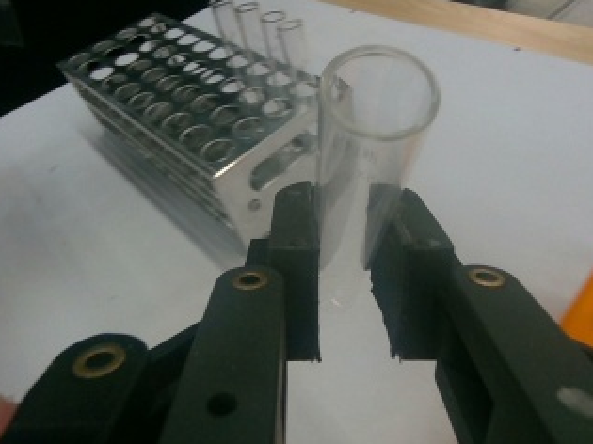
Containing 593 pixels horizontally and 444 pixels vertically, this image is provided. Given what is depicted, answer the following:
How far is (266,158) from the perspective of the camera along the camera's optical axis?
24.1 cm

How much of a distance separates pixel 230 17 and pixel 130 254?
176 millimetres

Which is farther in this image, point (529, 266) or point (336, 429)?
point (529, 266)

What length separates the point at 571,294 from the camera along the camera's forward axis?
212 mm

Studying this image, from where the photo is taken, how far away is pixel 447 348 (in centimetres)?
7.7

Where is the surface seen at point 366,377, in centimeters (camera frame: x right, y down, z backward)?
(3.6, 8.0, -20.8)

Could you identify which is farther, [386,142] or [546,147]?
[546,147]

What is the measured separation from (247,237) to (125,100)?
0.437 feet

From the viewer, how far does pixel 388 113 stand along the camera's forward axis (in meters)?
0.076

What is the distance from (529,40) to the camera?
40.6 centimetres

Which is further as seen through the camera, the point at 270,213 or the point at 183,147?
the point at 270,213

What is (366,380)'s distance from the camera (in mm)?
207

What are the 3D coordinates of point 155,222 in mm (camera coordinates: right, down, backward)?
(-106, 1, -312)

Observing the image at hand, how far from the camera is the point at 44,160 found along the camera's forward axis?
395 mm

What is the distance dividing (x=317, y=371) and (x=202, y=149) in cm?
13.8

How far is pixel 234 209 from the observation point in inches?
9.46

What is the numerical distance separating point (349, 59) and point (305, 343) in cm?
5.5

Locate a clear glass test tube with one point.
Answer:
[373,138]
